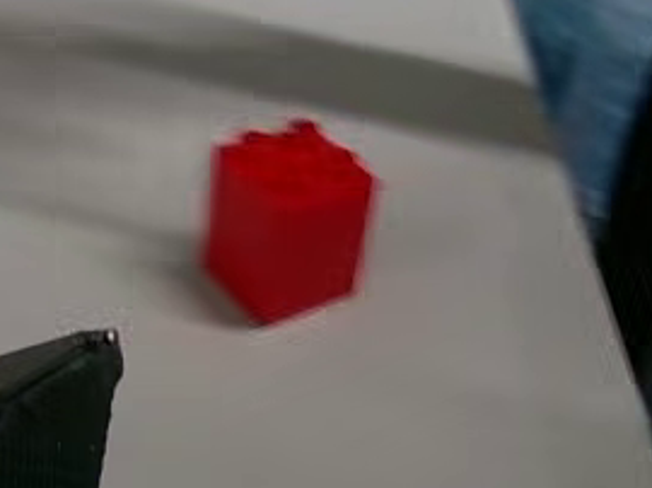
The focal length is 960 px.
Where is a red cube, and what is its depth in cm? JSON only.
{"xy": [288, 223], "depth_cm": 22.4}
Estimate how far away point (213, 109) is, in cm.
32.6
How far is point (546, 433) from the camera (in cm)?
22.8
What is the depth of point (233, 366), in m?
0.230
